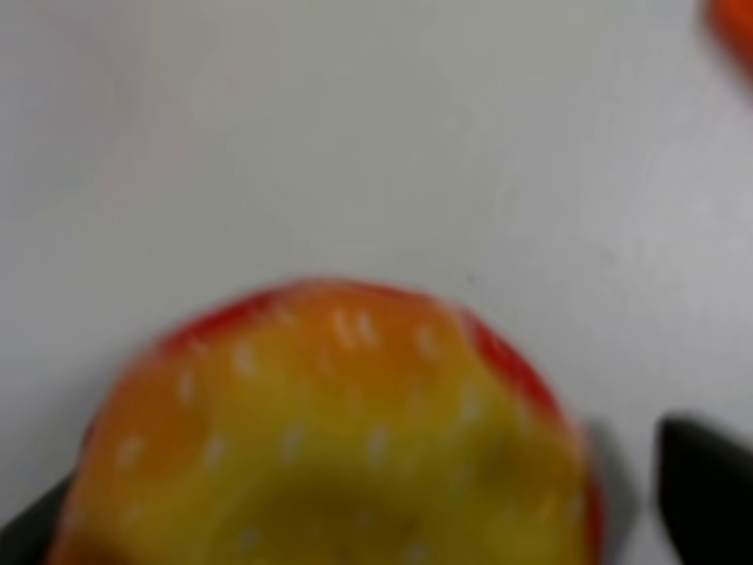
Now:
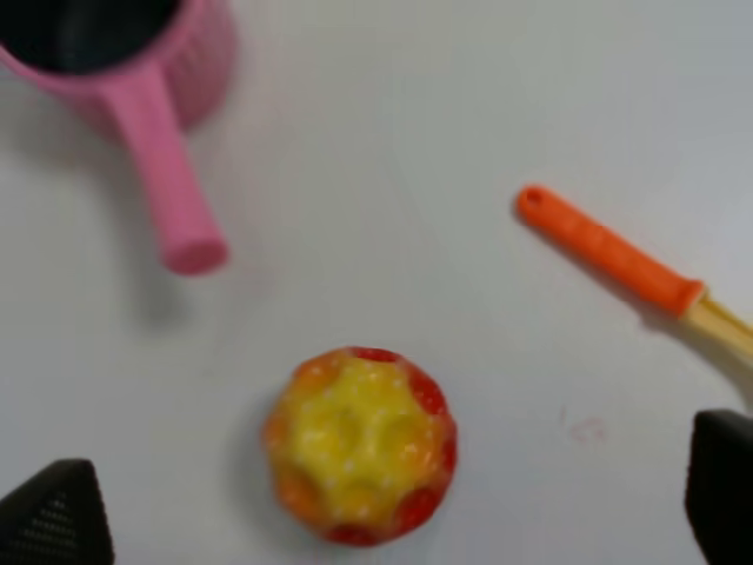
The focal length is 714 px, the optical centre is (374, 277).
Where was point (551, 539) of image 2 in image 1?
out of view
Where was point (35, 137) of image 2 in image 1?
out of view
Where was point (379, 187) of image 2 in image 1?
out of view
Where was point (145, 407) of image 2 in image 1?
out of view
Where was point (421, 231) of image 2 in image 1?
[514, 31]
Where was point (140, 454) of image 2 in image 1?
out of view
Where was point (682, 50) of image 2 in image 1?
out of view
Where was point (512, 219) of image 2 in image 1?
[698, 33]
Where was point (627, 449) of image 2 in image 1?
out of view
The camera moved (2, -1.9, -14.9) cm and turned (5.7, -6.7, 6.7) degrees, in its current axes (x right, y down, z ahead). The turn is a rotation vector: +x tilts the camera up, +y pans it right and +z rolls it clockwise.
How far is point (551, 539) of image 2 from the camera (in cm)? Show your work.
Same point in image 1: out of view, so can't triangulate
Estimated depth ≈ 26.2 cm
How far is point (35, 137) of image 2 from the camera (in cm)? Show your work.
Same point in image 1: out of view, so can't triangulate
Estimated depth ≈ 31.3 cm
